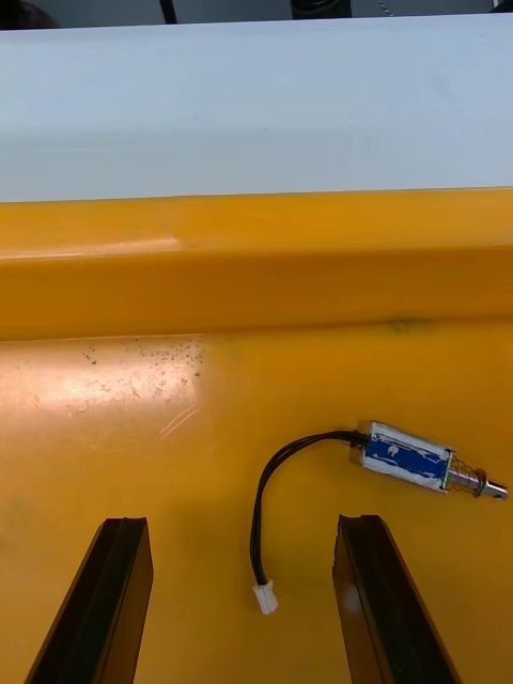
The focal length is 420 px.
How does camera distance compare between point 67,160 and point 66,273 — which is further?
point 67,160

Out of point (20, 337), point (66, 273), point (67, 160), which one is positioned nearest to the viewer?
point (66, 273)

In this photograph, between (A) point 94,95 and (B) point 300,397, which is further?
(A) point 94,95

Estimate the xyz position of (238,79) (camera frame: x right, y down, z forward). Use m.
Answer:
(-0.003, -0.111, 0.184)

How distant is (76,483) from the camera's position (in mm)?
146

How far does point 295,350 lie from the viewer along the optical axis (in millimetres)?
157

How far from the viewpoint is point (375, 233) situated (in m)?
0.095

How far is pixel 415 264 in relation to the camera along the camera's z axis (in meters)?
0.105

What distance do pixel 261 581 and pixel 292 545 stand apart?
1.5cm

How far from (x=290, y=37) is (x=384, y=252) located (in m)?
0.148

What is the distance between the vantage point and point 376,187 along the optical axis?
17.4 centimetres

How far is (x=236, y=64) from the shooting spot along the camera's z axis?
0.186 metres

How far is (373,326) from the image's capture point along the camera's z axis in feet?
0.524

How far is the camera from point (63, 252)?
0.304ft

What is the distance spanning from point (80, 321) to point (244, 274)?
0.063m

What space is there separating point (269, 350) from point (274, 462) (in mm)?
40

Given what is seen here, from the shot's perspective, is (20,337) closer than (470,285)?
No

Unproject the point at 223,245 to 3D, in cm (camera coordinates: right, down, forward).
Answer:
(-0.5, -1.9, 9.4)

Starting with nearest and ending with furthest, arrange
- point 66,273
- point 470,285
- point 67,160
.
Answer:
1. point 66,273
2. point 470,285
3. point 67,160

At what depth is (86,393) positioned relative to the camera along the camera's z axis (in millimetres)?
153

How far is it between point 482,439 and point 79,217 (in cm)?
15.2

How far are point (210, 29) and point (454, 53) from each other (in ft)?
0.367

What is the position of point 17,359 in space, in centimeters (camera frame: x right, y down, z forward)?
(-8.5, 1.0, 15.5)
